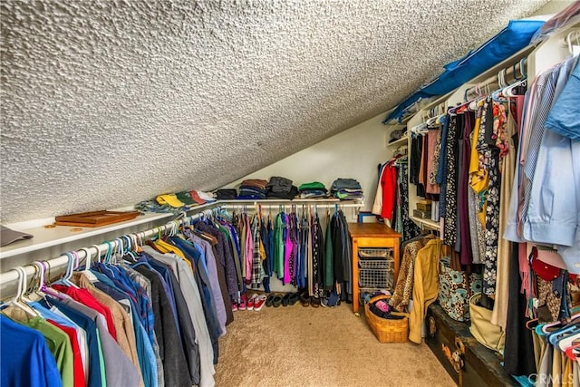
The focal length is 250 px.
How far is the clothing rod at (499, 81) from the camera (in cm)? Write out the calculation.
Endpoints: (464, 101), (526, 66)
Real span ≈ 35.9 cm
Span in the image = √((526 - 464)² + (101 - 66)²) = 71 px
Depth = focal length × real span / span in the image = 250 × 35.9 / 71 = 126.4 cm
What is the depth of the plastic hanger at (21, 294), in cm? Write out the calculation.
Endpoints: (17, 267), (30, 317)
Real span ≈ 14.6 cm
Span in the image = √((30 - 17)² + (317 - 267)²) = 52 px
Depth = focal length × real span / span in the image = 250 × 14.6 / 52 = 70.2 cm
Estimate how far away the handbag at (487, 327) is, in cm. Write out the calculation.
Endpoints: (469, 299), (501, 354)
Real span ≈ 34.7 cm
Span in the image = √((501 - 469)² + (354 - 299)²) = 64 px
Depth = focal length × real span / span in the image = 250 × 34.7 / 64 = 135.5 cm
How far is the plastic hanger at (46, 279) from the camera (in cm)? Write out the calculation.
Endpoints: (42, 260), (42, 293)
Real span ≈ 10.4 cm
Span in the image = 293 - 260 = 33 px
Depth = focal length × real span / span in the image = 250 × 10.4 / 33 = 78.8 cm
